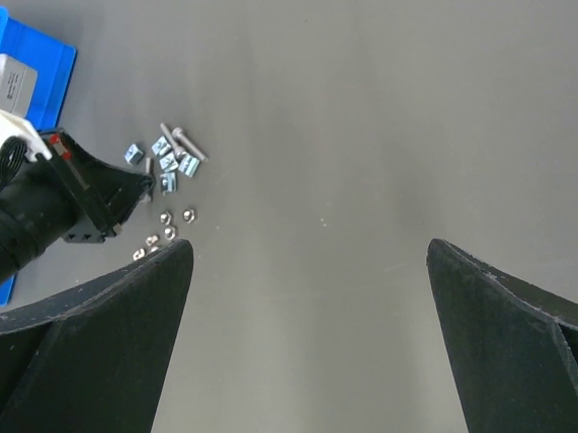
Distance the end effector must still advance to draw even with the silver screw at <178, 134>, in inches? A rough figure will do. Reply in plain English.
I'd say 9 inches.
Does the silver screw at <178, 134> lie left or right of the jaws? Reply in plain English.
I'd say left.
